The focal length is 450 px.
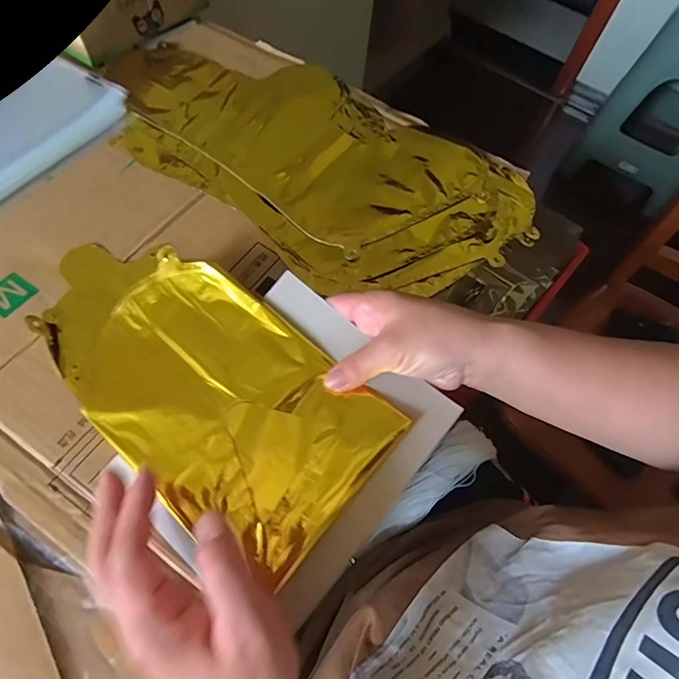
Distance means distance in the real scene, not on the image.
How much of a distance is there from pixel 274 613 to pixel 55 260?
0.336m

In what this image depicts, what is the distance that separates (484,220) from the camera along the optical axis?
0.442 metres

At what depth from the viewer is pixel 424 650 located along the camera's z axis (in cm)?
30.0

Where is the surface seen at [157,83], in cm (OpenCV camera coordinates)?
(-20.1, -28.3, 49.6)

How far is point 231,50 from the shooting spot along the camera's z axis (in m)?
0.552

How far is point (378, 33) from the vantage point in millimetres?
1691

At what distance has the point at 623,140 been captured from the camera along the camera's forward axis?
1558mm

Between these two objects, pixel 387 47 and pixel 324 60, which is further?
pixel 387 47

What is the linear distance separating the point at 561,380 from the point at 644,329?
0.668 meters

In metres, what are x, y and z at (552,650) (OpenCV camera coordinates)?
(0.097, 0.142, 0.205)

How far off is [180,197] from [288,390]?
22.9cm

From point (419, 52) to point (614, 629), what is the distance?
200.8 cm

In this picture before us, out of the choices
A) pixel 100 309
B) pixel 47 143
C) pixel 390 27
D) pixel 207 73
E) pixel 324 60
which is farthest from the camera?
pixel 390 27

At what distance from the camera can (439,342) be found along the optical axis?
0.286 meters

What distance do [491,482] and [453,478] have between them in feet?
0.144

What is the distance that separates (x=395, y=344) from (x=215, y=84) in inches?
15.83

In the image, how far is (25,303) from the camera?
363mm

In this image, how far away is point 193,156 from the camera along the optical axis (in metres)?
0.449

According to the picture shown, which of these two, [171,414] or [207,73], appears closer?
[171,414]

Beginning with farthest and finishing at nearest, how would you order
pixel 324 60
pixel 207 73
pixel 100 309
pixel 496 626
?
pixel 324 60 > pixel 207 73 > pixel 100 309 > pixel 496 626

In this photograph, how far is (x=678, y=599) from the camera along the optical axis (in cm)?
18.5

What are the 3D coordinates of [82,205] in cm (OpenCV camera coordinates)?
(-23.8, -12.4, 41.6)

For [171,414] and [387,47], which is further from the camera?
[387,47]
